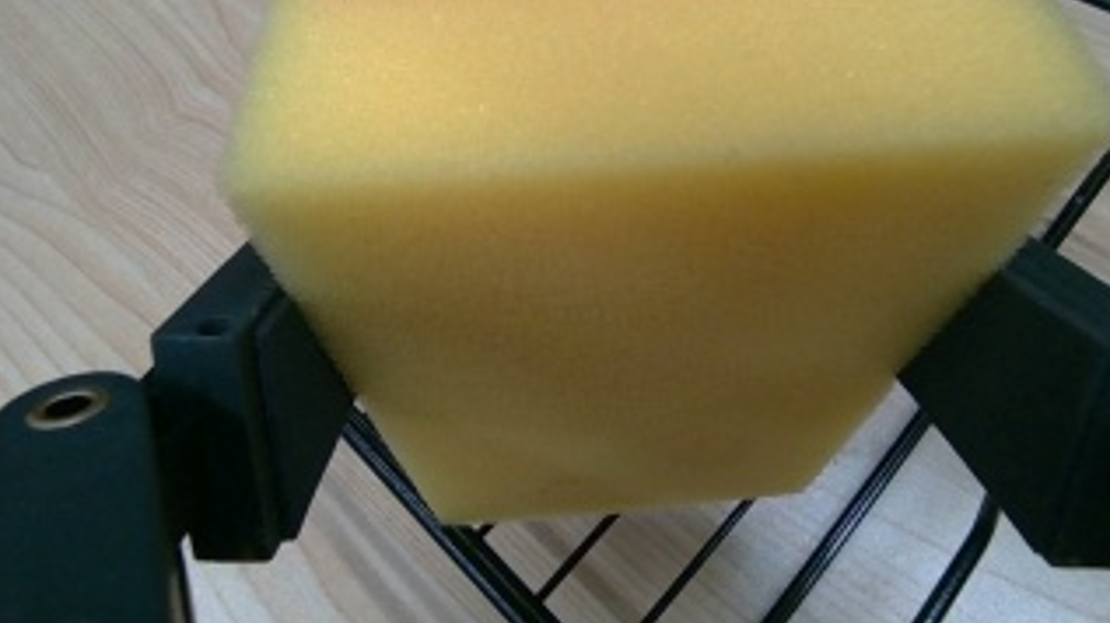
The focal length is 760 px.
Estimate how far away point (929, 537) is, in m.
0.18
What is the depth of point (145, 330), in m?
0.23
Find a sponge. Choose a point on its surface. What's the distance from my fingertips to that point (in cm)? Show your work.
Where the fingertips would meet: pixel (629, 260), depth ≈ 11.2 cm
Sponge: pixel (649, 155), depth ≈ 5.0 cm
Forward = object depth - fingertip depth = 5.0 - 11.2 = -6.2 cm
Right of the fingertips ≈ -0.4 cm
Down from the fingertips ≈ -1.1 cm
Straight-line distance = √(forward² + right² + down²) = √((-6.2)² + (-0.4)² + (-1.1)²) = 6.3 cm
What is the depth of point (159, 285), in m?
0.24
